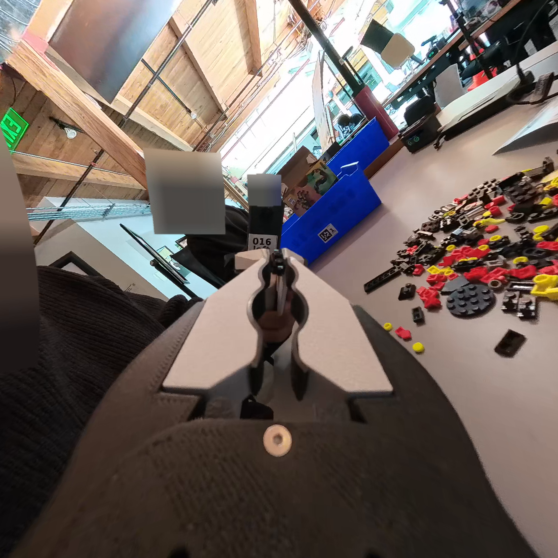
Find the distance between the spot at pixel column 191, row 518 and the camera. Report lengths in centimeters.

4.0 centimeters

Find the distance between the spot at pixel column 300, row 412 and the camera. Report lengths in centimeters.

24.0 centimeters

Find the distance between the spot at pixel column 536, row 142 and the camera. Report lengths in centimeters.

27.2 centimeters

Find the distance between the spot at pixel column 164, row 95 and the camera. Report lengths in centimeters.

392.8 centimeters

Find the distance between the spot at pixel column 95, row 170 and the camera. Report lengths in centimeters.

380.4 centimeters

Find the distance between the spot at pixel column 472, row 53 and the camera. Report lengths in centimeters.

256.3 centimeters

